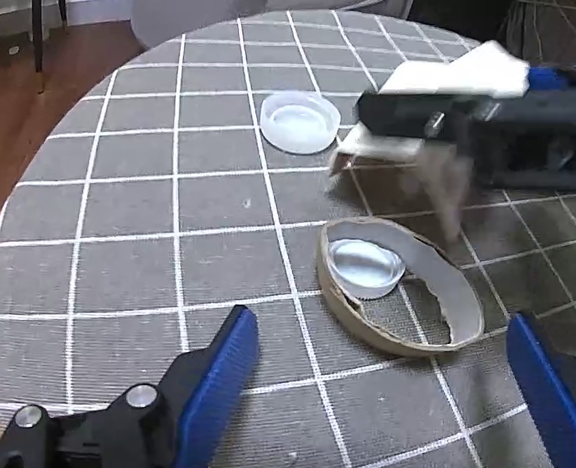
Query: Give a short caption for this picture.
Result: Gripper above a ring and small discs
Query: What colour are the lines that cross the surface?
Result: White or off-white
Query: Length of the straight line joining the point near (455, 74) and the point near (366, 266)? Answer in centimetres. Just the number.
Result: 8.9
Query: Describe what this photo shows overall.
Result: A gripper with dark, partly blue fingers is over a grey surface marked with a grid of pale lines. On the surface are a bent cardboard-like ring and two small, round, clear or whitish pieces, one of them inside the ring. A blurry whitish object is at the upper right.
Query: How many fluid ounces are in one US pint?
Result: 16 fluid ounces
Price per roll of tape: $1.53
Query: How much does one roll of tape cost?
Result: $1.53
